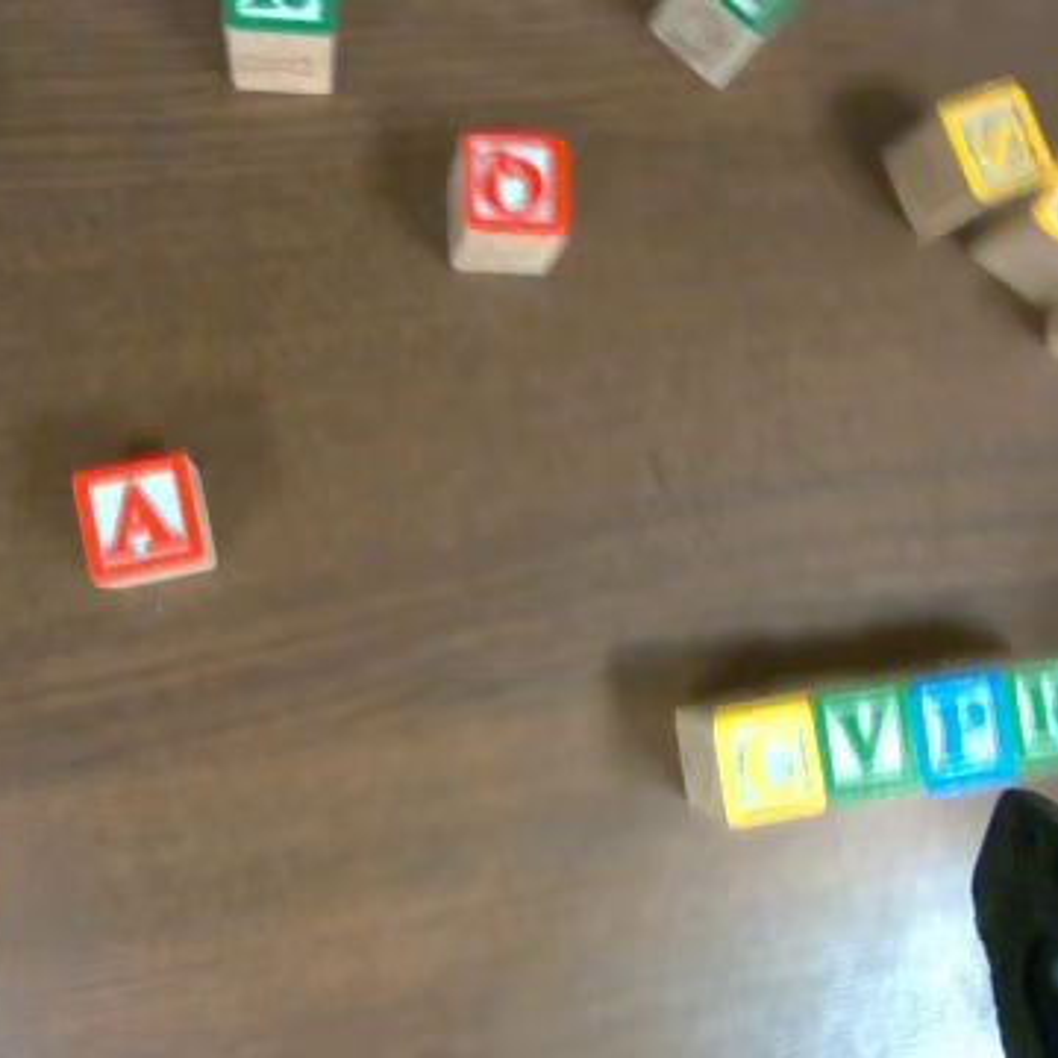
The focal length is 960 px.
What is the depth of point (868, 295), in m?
0.320
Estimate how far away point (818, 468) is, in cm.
31.1
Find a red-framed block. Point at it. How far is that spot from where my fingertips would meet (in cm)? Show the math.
Where the fingertips would meet: pixel (438, 869), depth ≈ 9.5 cm
Red-framed block: pixel (142, 495), depth ≈ 25.2 cm
Forward = object depth − fingertip depth = 25.2 − 9.5 = 15.7 cm
Right of the fingertips ≈ -8.0 cm
Down from the fingertips ≈ -4.3 cm
Straight-line distance = √(forward² + right² + down²) = √(15.7² + (-8.0)² + (-4.3)²) = 18.1 cm
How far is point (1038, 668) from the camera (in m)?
0.282
